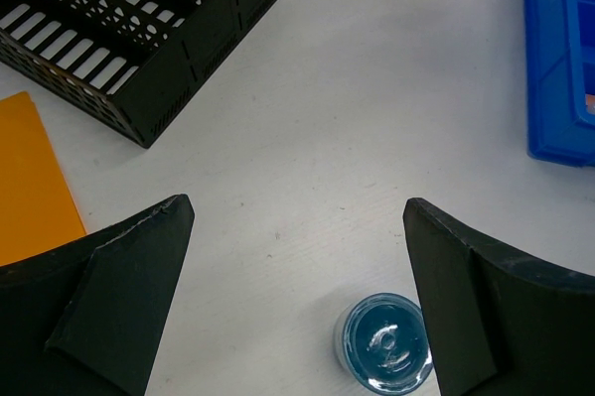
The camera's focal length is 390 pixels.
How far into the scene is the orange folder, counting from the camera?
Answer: 13.6 inches
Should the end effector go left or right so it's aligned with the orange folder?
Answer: Left
